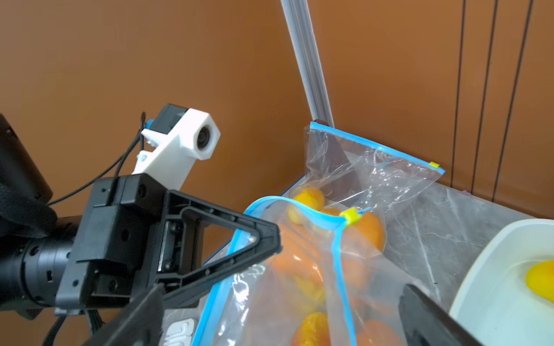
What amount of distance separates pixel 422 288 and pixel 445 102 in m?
0.313

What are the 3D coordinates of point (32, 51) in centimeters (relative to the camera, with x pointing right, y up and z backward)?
(-35.8, 16.7, -35.7)

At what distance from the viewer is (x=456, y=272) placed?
0.403 m

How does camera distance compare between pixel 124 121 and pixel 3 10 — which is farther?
pixel 124 121

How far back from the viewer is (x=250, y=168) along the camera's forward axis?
2.125 ft

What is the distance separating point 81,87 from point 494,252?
66.6cm

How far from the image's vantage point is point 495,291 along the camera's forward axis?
0.367m

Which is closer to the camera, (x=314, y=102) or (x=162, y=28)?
(x=162, y=28)

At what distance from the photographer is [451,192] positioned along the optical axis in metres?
0.512

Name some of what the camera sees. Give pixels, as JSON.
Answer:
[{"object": "yellow slider", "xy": [349, 216]}]

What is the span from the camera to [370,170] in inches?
19.31

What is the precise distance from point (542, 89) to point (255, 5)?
524mm

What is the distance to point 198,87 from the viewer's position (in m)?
0.510

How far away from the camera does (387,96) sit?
536mm

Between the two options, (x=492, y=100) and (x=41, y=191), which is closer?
(x=41, y=191)

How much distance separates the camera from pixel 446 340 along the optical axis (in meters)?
0.073

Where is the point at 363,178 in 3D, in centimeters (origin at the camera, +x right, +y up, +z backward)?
(17.8, -1.0, -49.8)

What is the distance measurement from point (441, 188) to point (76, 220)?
608 mm
